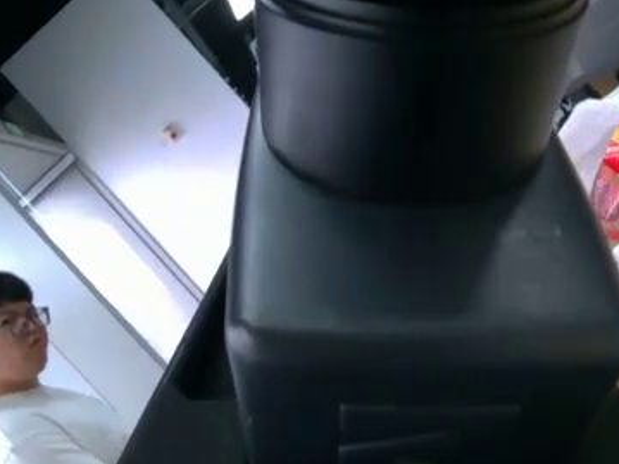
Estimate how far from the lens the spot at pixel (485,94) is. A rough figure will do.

I'd estimate 5 cm.

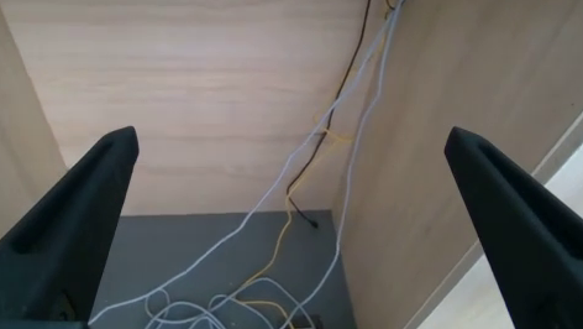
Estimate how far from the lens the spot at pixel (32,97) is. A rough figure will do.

I'd estimate 84 cm.

